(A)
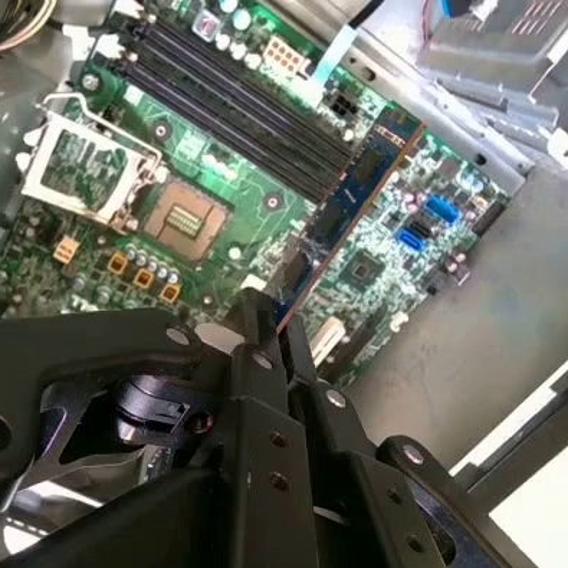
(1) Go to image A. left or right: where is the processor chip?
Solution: left
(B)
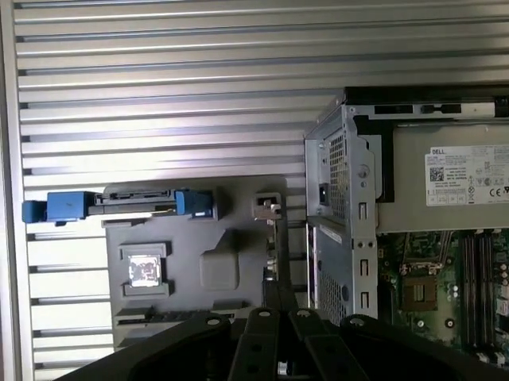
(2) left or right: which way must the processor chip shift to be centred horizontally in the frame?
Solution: right
